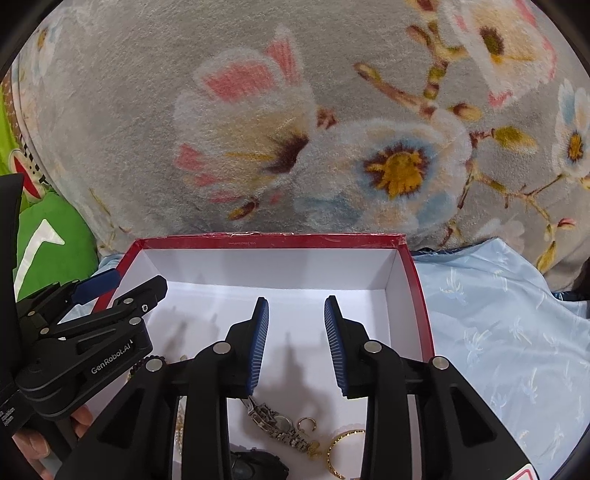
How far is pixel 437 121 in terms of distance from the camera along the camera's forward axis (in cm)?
16.5

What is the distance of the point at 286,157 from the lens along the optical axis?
22.9cm

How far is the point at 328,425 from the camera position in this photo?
0.537ft

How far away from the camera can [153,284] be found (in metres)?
0.14

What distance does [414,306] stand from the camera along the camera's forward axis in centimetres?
16.5

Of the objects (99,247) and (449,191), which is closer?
(449,191)

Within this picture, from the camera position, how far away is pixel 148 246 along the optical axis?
0.26m

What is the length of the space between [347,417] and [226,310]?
186 mm

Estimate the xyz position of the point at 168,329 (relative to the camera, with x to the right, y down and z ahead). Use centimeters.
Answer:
(-16.9, 10.7, 25.4)

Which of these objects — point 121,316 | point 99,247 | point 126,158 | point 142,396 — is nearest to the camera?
point 142,396

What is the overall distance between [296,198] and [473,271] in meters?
0.26

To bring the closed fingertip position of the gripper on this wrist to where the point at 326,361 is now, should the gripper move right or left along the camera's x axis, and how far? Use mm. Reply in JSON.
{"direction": "right", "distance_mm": 29}

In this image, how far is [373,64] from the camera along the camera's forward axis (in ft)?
0.47

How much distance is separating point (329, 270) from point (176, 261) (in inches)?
7.69

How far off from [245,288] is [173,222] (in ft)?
0.55

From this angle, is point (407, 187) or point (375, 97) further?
point (407, 187)

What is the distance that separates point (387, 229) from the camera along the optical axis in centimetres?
28.2

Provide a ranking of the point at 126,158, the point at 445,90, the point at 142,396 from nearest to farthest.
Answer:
1. the point at 142,396
2. the point at 445,90
3. the point at 126,158

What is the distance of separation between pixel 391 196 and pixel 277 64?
0.604ft

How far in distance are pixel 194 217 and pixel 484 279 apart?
1.413 feet

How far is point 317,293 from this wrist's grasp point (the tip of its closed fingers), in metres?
0.14

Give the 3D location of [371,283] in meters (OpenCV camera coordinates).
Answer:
(0.087, 0.041, 0.254)

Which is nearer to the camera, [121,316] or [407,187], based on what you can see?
[121,316]

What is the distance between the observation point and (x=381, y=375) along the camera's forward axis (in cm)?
6.1

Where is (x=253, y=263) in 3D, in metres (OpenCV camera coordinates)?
(-0.048, 0.017, 0.253)

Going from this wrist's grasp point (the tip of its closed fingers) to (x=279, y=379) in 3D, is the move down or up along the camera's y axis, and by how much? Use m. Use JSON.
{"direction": "down", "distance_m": 0.095}

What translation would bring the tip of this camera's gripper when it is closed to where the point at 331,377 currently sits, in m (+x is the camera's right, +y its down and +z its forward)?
(0.034, 0.091, 0.070)
